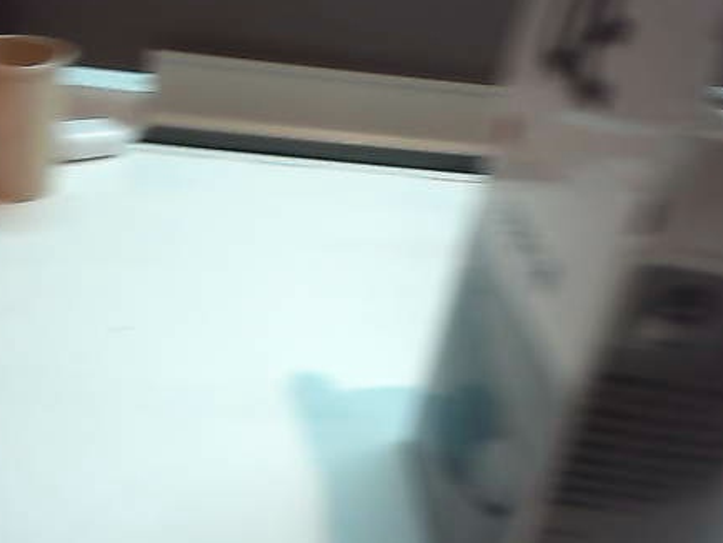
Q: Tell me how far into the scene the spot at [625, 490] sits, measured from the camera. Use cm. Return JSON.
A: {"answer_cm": 20.4}
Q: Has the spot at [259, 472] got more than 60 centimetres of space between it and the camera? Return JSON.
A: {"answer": false}
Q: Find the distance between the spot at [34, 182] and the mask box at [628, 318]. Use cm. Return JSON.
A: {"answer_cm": 44.5}
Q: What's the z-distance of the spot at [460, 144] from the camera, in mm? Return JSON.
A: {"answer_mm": 755}
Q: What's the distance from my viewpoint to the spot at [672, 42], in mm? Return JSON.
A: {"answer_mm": 170}
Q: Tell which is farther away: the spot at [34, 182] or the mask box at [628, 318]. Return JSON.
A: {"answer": "spot at [34, 182]"}
